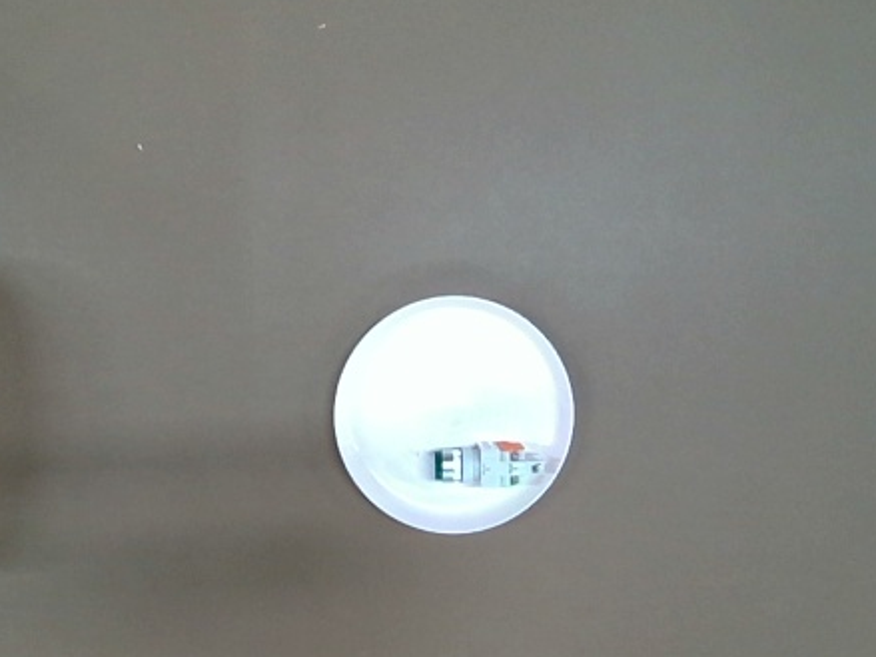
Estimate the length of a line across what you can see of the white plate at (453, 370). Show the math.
Physical size ≈ 18.4 cm
Edges: (400, 519), (506, 308)
Apparent size = √((506 - 400)² + (519 - 308)²) = 236 px
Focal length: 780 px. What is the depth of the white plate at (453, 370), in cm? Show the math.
Distance = focal length · physical size / apparent size = 780 · 18.4 / 236 = 60.8 cm
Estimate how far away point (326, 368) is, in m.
0.612
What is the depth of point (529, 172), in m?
0.590
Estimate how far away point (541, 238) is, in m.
0.595
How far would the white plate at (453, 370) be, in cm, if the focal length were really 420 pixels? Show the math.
Distance = focal length · physical size / apparent size = 420 · 18.4 / 236 = 32.7 cm
